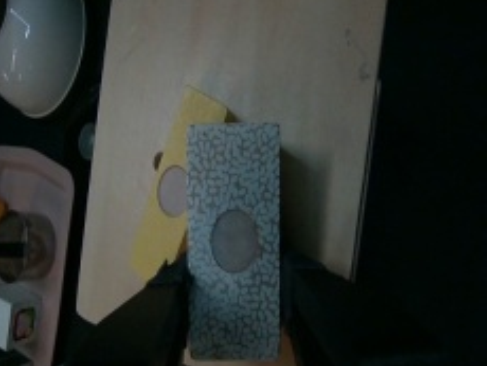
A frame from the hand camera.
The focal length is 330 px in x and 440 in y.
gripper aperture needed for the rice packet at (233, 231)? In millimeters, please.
33
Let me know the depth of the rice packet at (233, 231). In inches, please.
5
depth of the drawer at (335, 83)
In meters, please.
0.14
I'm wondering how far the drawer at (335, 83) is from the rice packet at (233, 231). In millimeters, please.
69
